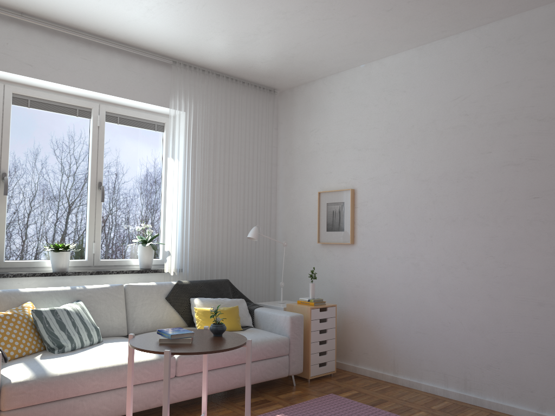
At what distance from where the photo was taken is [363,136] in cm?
454

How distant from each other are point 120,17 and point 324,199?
7.99 ft

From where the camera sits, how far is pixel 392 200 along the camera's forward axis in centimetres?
427

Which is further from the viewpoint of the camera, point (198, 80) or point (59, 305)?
point (198, 80)

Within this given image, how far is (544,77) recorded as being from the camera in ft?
11.1

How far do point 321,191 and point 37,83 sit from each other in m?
2.72

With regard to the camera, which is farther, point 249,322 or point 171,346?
point 249,322

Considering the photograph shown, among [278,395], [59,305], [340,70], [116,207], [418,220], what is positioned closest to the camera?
[59,305]

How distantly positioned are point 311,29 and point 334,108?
43.7 inches

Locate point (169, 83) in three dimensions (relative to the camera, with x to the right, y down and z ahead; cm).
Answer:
(-102, -126, 455)

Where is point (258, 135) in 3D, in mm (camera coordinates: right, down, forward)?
(-206, -864, 5143)

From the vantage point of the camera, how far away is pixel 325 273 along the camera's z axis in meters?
4.82

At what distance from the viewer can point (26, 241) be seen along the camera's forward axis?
3.91 m

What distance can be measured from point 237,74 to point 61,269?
2528 millimetres

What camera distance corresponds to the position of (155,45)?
4.21 meters

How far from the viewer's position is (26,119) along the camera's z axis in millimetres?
3936

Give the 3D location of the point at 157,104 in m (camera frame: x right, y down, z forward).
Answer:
(-1.11, -1.04, 4.45)

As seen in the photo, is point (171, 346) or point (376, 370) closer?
point (171, 346)

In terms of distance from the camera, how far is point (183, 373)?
3261 millimetres

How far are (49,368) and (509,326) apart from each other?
3.08 meters

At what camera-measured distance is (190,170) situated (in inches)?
180

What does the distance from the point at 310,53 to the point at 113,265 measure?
2616mm

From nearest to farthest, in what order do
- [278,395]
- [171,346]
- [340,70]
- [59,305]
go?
[171,346]
[59,305]
[278,395]
[340,70]
